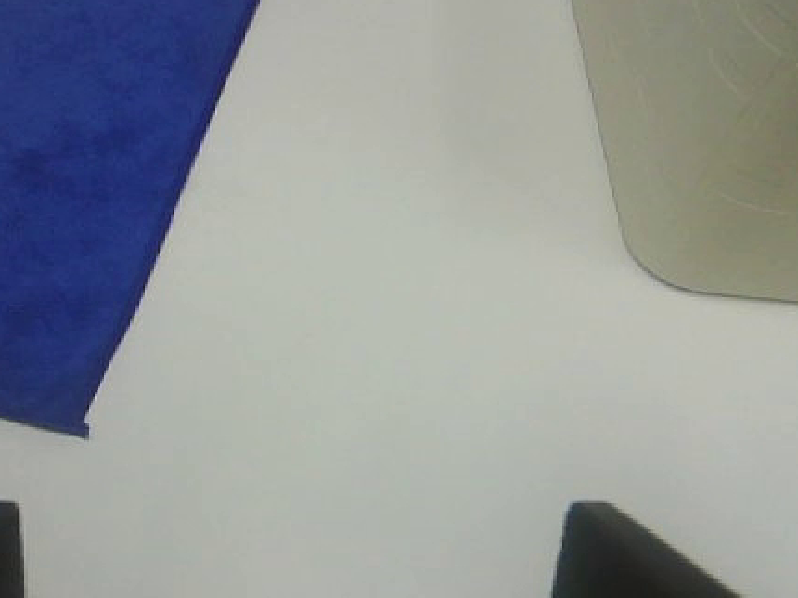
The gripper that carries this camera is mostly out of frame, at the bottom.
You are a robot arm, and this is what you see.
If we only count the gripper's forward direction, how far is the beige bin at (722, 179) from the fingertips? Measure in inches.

9.5 in along the approach axis.

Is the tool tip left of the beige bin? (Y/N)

Y

